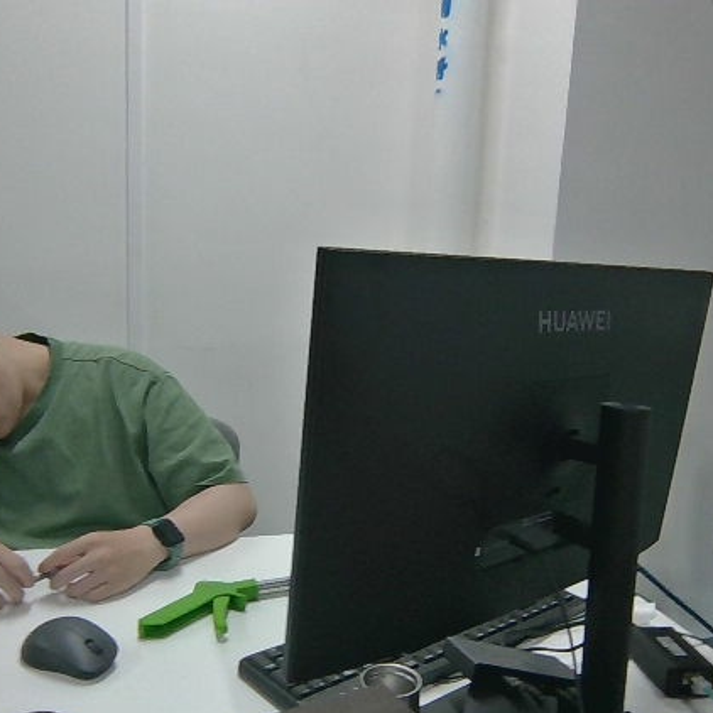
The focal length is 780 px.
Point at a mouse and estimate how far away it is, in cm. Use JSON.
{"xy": [70, 646], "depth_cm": 80.7}
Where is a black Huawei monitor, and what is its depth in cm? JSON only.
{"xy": [465, 372], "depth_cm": 59.3}
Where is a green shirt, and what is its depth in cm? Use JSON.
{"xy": [115, 443], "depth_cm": 121.8}
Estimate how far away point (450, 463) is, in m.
0.608
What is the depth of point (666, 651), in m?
0.842
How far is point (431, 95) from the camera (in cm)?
238.7
